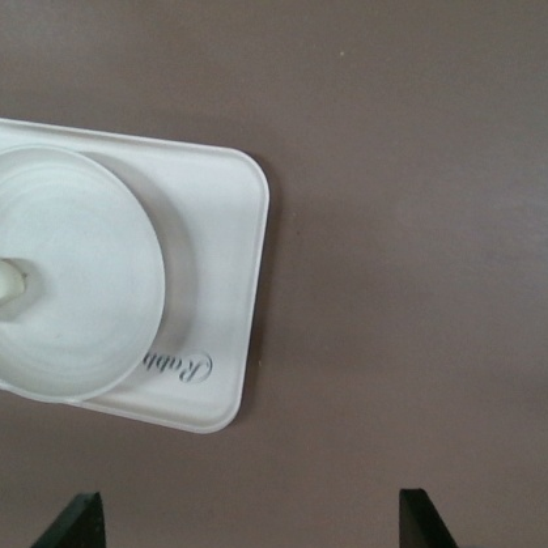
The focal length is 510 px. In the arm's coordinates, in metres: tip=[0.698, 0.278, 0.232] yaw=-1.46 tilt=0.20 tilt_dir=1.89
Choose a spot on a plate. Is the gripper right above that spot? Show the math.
Plate: pixel (39, 208)
Spot straight below the gripper: (329, 346)
Offset right in the image ≈ -0.232 m
Offset up in the image ≈ 0.108 m
Image right, in the arm's axes = (cos(yaw), sin(yaw)) = (cos(-1.46), sin(-1.46)) = (0.111, -0.994)
Image up, in the arm's axes = (-sin(yaw), cos(yaw)) = (0.994, 0.111)
Move = offset right * image right + offset up * image up = -0.232 * (0.111, -0.994) + 0.108 * (0.994, 0.111) = (0.082, 0.243) m
Goal = tip + move = (0.698, 0.278) + (0.082, 0.243) = (0.780, 0.521) m
Distance to move = sqrt(0.082^2 + 0.243^2) = 0.256 m
Lined up (within 0.02 m)? 0.256 >= 0.02, so no
